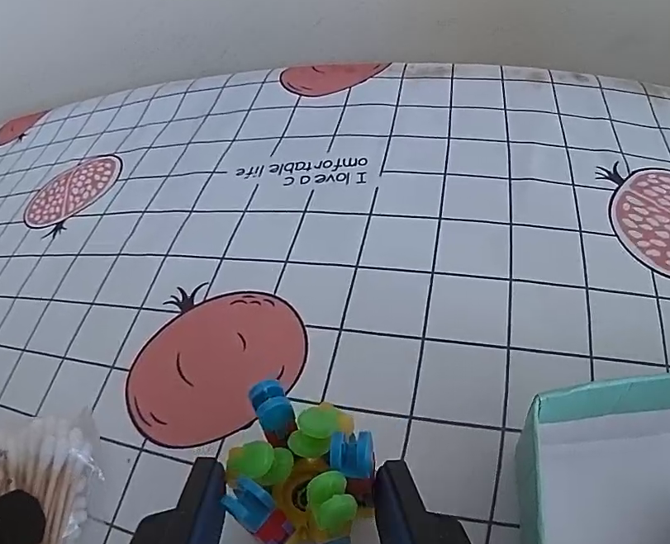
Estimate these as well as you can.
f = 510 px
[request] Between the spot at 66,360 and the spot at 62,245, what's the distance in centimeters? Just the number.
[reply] 8.3
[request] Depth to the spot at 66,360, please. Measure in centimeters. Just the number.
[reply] 19.3
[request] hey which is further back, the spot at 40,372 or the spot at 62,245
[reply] spot at 62,245
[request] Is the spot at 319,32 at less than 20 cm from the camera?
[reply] no
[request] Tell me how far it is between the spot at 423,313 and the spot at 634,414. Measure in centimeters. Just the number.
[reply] 8.1
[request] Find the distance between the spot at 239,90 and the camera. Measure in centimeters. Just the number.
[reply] 31.1
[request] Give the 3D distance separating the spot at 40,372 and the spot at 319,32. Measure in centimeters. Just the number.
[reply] 30.2
